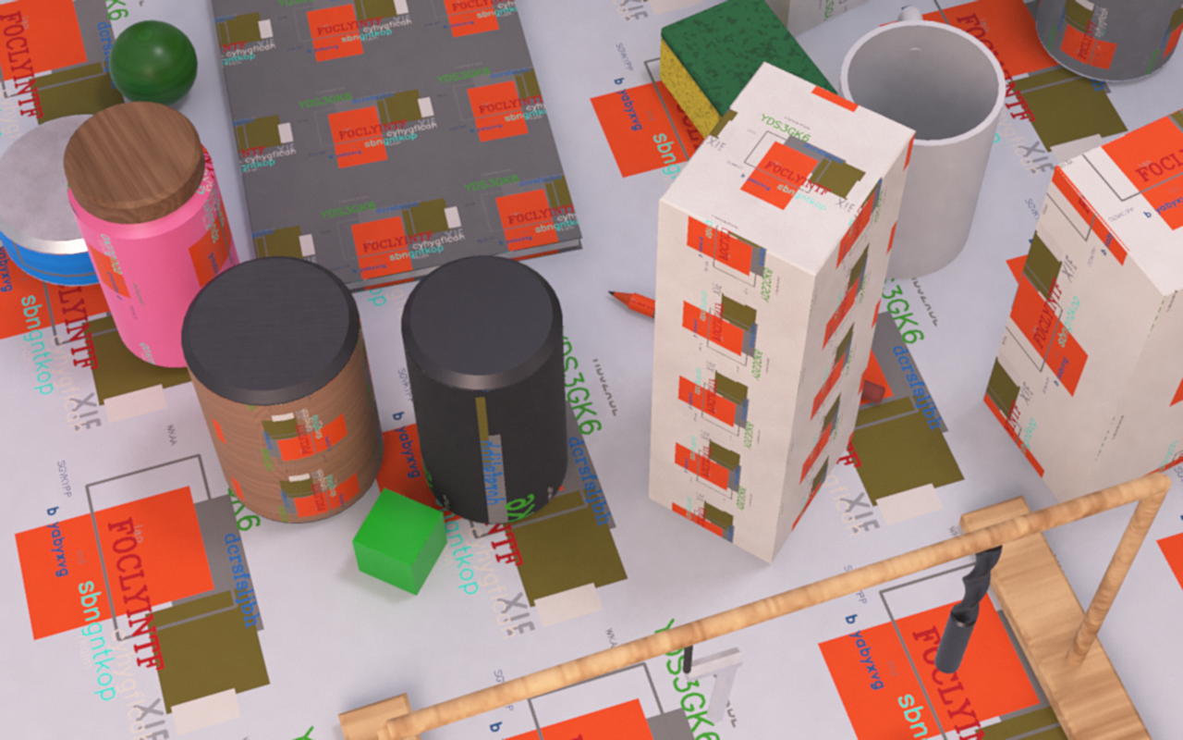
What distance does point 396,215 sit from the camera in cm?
96.0

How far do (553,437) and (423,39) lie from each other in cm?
28.2

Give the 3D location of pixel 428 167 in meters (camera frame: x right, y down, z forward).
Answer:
(-0.082, -0.101, 0.976)

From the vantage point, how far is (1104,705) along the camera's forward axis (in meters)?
0.82

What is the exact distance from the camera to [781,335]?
2.363 ft

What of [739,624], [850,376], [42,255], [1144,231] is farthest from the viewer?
[42,255]

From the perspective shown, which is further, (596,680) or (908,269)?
(908,269)

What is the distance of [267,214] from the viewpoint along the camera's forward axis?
0.96m

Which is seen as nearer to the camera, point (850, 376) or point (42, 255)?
point (850, 376)

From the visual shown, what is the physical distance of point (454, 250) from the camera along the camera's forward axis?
948 mm

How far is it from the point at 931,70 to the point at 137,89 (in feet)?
1.29

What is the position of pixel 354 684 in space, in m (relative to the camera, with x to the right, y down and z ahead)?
(-0.102, 0.135, 0.837)

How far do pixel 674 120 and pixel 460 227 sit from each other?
131mm

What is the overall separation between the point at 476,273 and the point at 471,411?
0.189 feet

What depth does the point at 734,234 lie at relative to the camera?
689 mm

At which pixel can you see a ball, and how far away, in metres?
[153,63], 0.976 metres

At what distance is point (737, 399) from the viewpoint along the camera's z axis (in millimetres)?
773

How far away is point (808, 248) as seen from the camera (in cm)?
68.5
